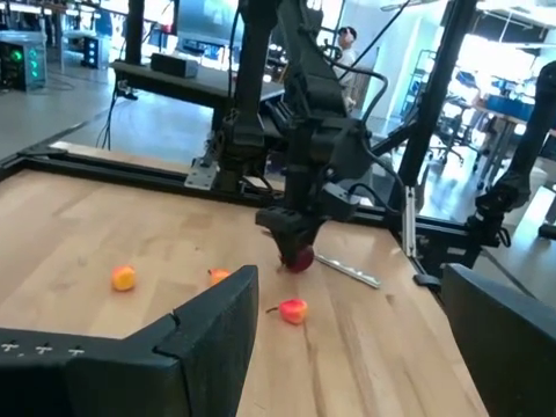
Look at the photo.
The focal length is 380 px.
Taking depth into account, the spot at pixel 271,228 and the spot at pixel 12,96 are 450.9cm apart.
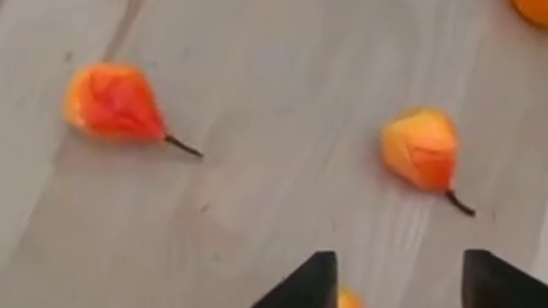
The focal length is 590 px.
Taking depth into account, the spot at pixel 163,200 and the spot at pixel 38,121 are 5.5cm apart.
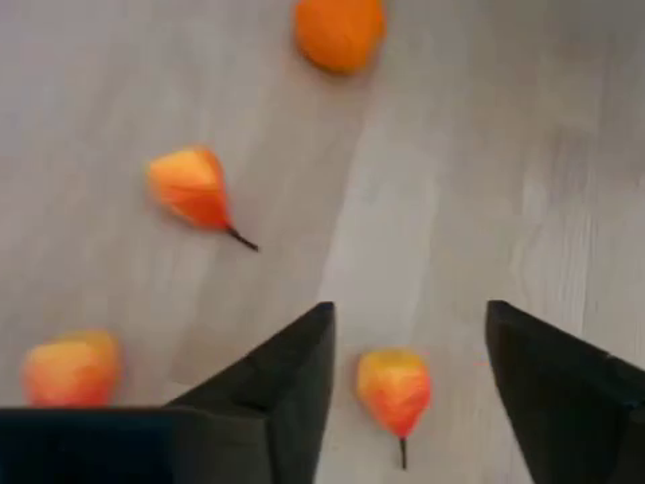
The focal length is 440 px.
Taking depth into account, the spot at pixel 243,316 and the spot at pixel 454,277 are 10.1cm apart.
